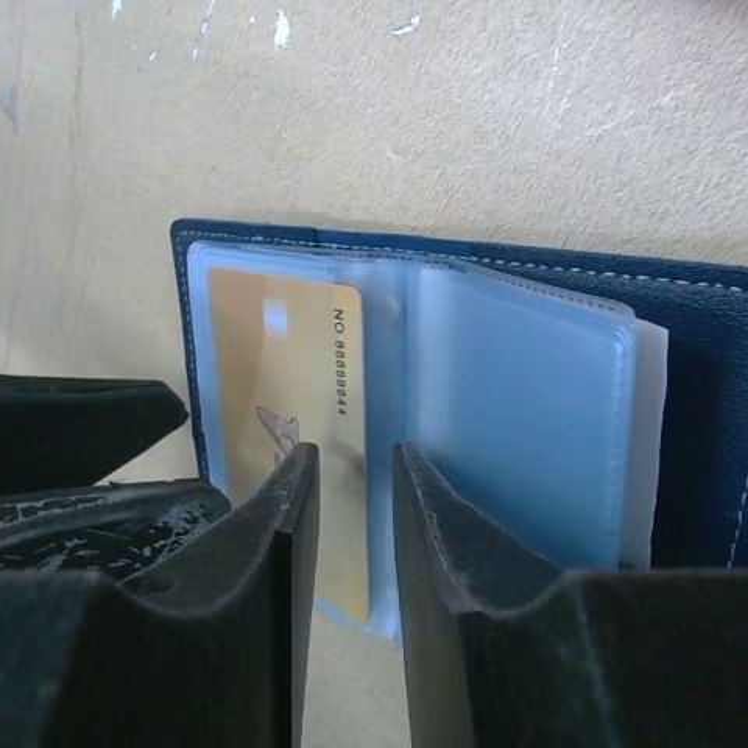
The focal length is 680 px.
the gold credit card located at (287, 320) is the destination; in depth from the camera, the card holder located at (731, 310) goes farther
Which way the card holder located at (731, 310) moves to reach the gold credit card located at (287, 320), left or right in the image: left.
